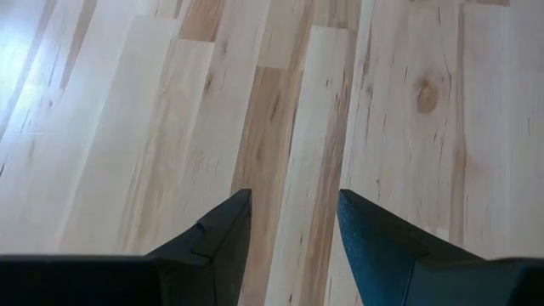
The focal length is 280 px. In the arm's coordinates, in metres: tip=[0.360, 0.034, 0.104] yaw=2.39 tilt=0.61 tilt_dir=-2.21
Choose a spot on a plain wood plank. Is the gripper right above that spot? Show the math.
Plain wood plank: at (125, 117)
Going straight down, the gripper lands at: (298, 216)
Gap right in the picture ≈ -0.157 m
Gap up in the picture ≈ 0.089 m
Picture right, in the arm's axes = (cos(yaw), sin(yaw)) = (cos(2.39), sin(2.39)) = (-0.731, 0.683)
Picture up, in the arm's axes = (-sin(yaw), cos(yaw)) = (-0.683, -0.731)
Move = gap right · picture right + gap up · picture up = -0.157 · (-0.731, 0.683) + 0.089 · (-0.683, -0.731) = (0.054, -0.172) m
Goal = tip + move = (0.360, 0.034) + (0.054, -0.172) = (0.414, -0.138) m
Distance to move = √(0.054² + (-0.172)²) = 0.180 m
Lined up (within 0.02 m)? 0.180 ≥ 0.02, so no
